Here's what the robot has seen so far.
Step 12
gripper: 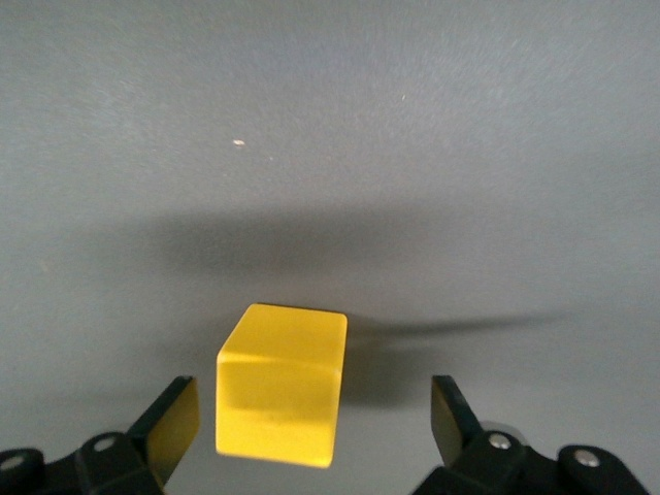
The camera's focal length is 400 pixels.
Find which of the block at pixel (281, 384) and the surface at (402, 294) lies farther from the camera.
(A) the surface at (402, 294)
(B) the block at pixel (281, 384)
(A)
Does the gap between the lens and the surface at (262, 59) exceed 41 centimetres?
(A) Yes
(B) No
(B)
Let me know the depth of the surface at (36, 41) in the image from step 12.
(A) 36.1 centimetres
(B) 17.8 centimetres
(B)
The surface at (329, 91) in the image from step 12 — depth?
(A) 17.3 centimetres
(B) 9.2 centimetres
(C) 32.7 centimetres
(A)
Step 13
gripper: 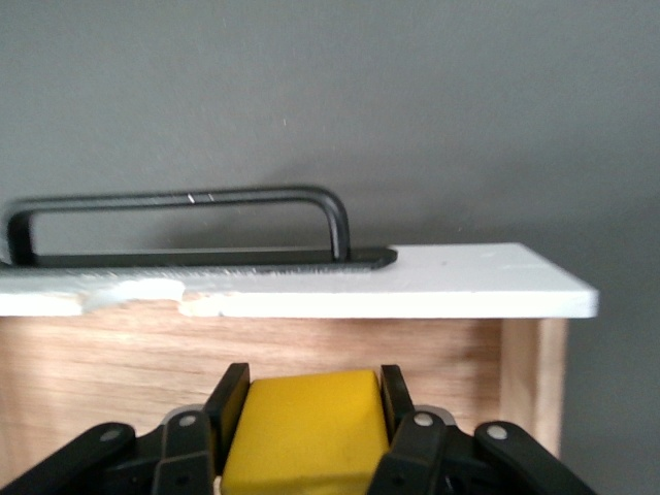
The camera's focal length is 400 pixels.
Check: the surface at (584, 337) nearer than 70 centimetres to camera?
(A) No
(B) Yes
(B)
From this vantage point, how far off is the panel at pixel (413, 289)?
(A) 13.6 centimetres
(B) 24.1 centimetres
(A)
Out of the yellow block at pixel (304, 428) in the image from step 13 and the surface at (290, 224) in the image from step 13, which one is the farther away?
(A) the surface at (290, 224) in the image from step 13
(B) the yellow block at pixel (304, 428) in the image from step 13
(A)
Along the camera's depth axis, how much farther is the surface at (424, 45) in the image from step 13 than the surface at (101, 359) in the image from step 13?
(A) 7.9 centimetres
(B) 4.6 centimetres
(B)
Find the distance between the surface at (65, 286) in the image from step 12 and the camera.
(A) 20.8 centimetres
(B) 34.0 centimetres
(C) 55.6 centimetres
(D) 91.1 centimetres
(A)
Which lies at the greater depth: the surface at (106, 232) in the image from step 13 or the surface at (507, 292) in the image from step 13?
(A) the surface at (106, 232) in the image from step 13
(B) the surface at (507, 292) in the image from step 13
(A)
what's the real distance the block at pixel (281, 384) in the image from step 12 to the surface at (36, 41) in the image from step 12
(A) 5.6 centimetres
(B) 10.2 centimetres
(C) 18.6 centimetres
(C)
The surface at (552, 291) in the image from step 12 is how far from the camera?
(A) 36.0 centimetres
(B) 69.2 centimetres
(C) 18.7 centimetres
(C)
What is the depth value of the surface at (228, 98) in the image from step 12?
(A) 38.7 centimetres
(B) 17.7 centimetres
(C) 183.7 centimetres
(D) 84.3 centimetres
(B)
